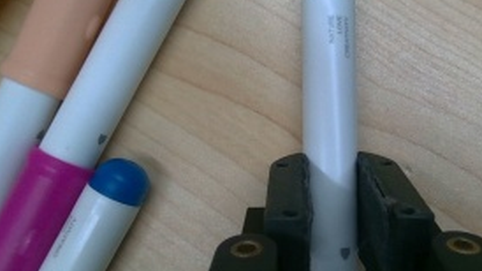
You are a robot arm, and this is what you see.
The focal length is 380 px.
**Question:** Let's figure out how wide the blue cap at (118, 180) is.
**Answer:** 0.013 m

